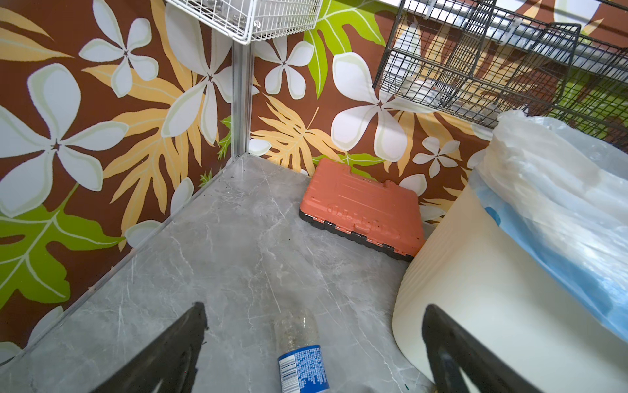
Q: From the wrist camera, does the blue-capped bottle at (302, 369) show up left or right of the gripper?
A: Left
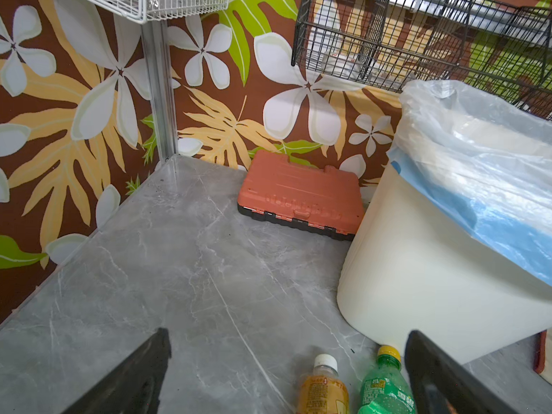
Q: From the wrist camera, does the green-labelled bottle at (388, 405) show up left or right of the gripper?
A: Right
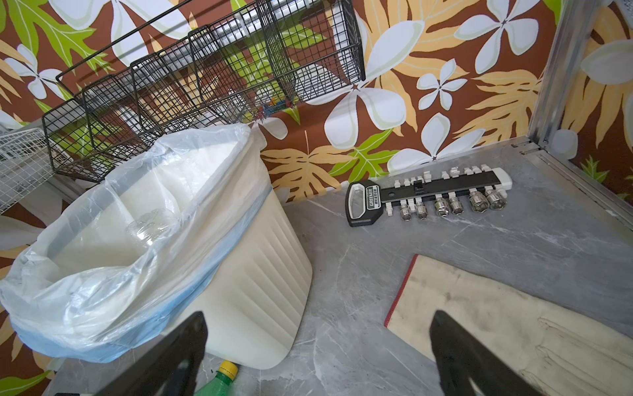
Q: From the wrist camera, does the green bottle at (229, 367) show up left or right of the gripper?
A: Left
